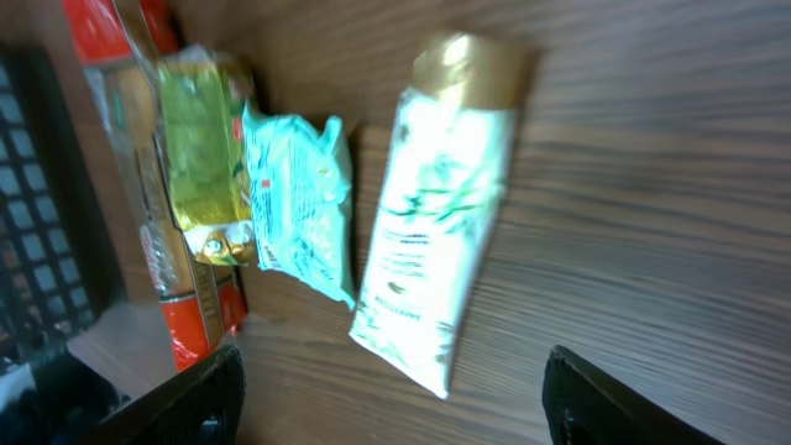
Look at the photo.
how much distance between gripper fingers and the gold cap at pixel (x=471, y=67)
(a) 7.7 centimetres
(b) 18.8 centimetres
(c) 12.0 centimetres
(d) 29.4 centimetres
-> c
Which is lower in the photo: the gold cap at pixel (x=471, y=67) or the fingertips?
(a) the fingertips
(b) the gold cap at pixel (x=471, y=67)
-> a
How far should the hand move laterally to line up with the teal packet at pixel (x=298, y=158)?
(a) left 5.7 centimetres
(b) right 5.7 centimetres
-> a
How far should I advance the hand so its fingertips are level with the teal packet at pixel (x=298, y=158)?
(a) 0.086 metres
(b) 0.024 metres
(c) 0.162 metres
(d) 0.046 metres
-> c
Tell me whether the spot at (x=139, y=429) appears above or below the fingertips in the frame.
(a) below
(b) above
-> a
